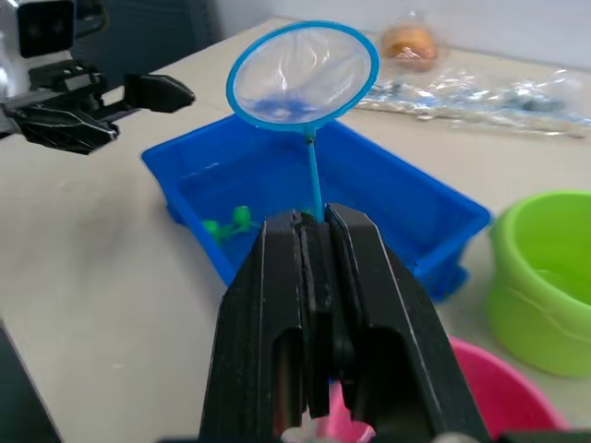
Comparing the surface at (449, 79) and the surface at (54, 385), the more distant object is the surface at (449, 79).
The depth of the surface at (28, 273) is 388 mm.
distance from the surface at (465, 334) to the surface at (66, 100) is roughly 348 mm
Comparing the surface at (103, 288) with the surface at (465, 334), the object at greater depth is the surface at (103, 288).
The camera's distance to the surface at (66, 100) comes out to 263 mm.
